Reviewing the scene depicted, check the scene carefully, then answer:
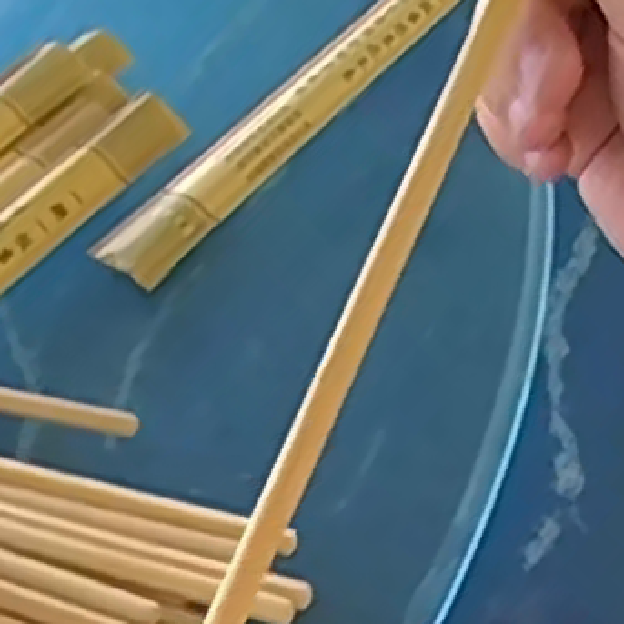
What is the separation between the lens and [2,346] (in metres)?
0.468

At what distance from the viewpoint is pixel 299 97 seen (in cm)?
48.7

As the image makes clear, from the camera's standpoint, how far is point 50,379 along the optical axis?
450 millimetres

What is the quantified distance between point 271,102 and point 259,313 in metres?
0.104

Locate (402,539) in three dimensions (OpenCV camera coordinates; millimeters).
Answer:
(29, 72, 397)

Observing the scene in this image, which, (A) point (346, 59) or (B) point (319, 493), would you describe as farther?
(A) point (346, 59)

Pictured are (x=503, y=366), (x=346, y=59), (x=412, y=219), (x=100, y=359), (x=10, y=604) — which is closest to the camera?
(x=412, y=219)

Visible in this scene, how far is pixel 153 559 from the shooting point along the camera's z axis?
0.346 meters

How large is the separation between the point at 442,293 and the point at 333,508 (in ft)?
0.256

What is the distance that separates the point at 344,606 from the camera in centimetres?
38.9

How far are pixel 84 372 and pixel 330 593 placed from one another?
4.80 inches

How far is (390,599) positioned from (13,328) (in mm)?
181

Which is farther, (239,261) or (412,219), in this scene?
(239,261)

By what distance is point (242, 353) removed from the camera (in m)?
0.408

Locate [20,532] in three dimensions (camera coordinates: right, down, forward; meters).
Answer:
(-0.082, 0.062, 0.356)

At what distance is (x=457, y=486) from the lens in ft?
1.311

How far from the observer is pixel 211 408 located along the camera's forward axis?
39.3 centimetres

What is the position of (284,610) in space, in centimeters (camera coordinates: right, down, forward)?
(-0.7, 8.0, 33.5)

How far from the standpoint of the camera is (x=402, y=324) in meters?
0.413

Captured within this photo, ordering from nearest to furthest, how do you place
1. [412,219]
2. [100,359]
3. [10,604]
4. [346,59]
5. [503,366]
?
[412,219] → [10,604] → [503,366] → [100,359] → [346,59]

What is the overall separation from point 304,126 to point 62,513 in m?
0.190

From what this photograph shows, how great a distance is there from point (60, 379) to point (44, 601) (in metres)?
0.122

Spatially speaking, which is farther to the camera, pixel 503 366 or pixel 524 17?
pixel 503 366
